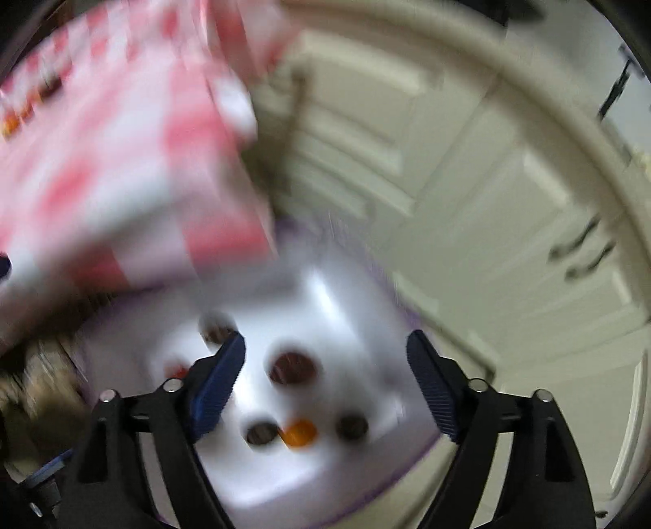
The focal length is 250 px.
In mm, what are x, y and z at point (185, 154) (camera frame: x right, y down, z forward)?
(-79, -64, 112)

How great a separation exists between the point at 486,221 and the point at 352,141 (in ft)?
0.93

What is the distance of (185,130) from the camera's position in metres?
0.12

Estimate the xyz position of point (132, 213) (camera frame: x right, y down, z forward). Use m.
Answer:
(-0.103, -0.030, 0.101)

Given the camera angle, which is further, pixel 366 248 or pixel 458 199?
pixel 366 248

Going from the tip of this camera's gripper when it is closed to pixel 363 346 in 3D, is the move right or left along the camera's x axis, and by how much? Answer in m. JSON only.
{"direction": "right", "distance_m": 0.046}

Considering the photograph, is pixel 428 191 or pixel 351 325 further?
pixel 428 191

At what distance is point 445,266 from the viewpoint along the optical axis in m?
0.51

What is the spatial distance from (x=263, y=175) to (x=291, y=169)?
0.14 metres

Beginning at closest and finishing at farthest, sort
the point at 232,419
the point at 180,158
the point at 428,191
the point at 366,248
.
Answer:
the point at 180,158
the point at 232,419
the point at 428,191
the point at 366,248

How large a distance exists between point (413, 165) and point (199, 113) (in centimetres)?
35.8

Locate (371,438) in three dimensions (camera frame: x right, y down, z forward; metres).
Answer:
(0.057, 0.216, 0.266)

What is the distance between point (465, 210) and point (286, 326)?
352mm

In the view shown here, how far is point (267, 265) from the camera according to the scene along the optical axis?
10.22 inches

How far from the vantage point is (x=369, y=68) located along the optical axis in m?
0.29

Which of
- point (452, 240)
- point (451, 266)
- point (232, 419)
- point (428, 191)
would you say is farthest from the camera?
point (451, 266)

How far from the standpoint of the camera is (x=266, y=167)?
25.39 inches

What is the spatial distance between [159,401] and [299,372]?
19.9 cm

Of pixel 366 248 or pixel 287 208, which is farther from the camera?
pixel 287 208

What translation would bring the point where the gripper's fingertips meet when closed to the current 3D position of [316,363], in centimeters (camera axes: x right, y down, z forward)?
(-1.4, 8.2, 17.1)

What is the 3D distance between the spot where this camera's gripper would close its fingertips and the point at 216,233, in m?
0.09

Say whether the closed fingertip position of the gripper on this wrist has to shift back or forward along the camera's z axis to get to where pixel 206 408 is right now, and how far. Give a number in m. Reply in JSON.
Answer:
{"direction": "back", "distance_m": 0.059}

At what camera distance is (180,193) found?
10.9 cm

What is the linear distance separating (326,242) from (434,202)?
269 millimetres

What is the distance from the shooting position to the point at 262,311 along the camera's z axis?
317mm

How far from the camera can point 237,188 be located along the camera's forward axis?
14.4 centimetres

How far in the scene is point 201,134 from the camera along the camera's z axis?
0.399 feet
